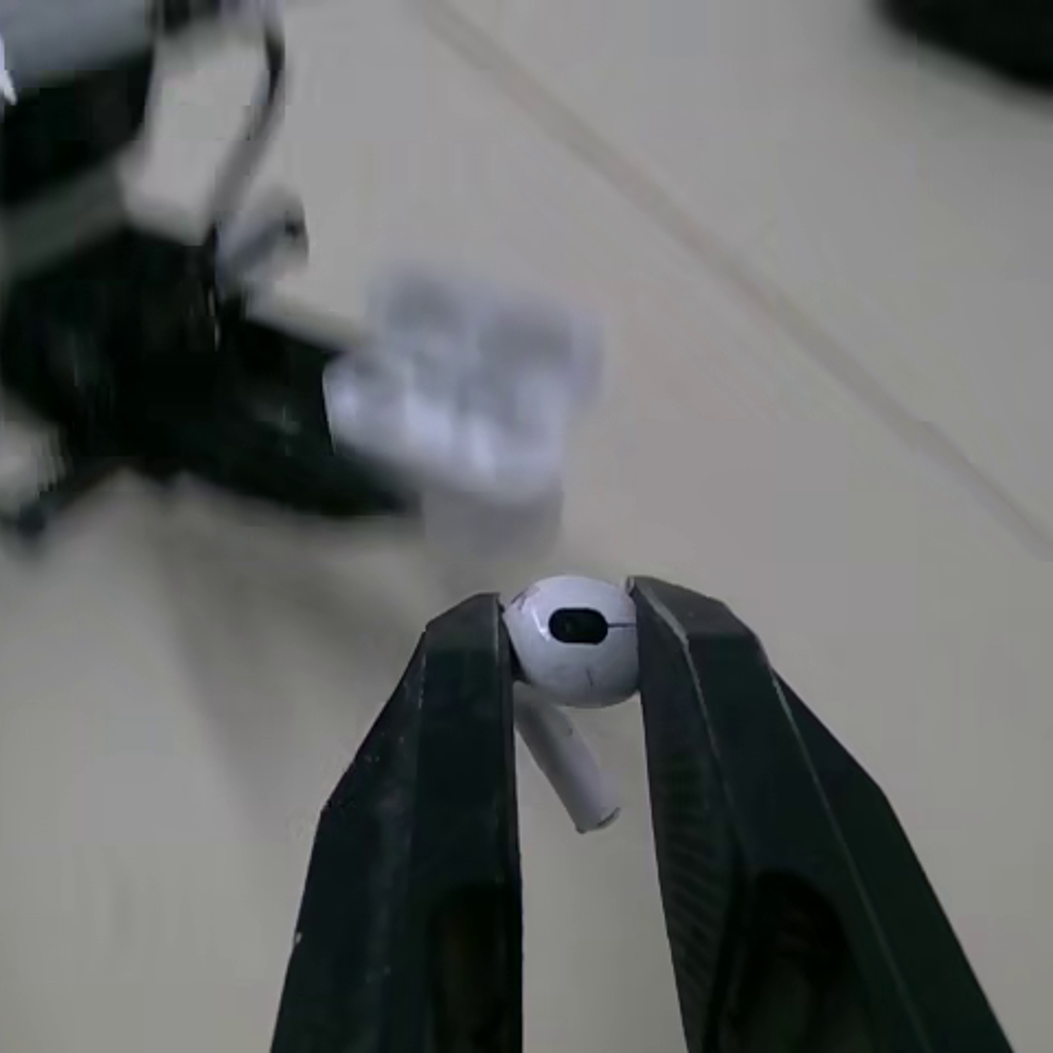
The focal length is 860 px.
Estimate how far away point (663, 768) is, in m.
0.079
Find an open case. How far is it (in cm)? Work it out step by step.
Position in the image: (466, 406)
Endpoints: (350, 349), (570, 422)
Span in the image = √((570 - 350)² + (422 - 349)²) = 232 px
Physical span ≈ 5.2 cm
Depth = focal length · physical span / span in the image = 860 · 5.2 / 232 = 19.3 cm
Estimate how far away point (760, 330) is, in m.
0.340
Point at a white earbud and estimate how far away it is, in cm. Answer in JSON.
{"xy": [567, 630], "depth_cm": 9.6}
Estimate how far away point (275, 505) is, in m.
0.193
